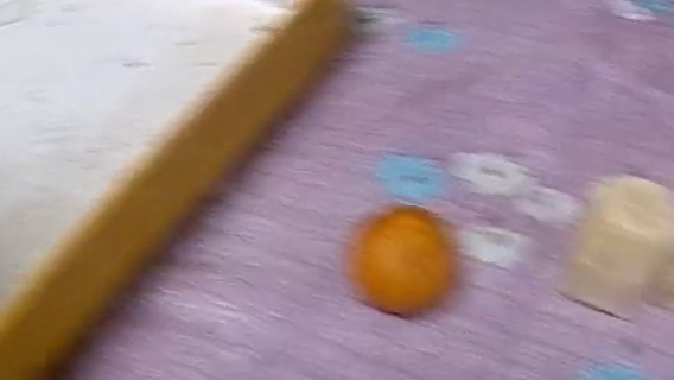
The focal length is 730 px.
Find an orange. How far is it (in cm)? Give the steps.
Pixel: (404, 261)
Edges: (404, 206), (404, 315)
Size in the image = 315 - 206 = 109 px
Physical size ≈ 3.1 cm
Distance = focal length * physical size / size in the image = 730 * 3.1 / 109 = 20.8 cm
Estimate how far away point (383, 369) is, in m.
0.20
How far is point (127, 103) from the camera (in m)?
0.28
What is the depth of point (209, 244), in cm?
23.7
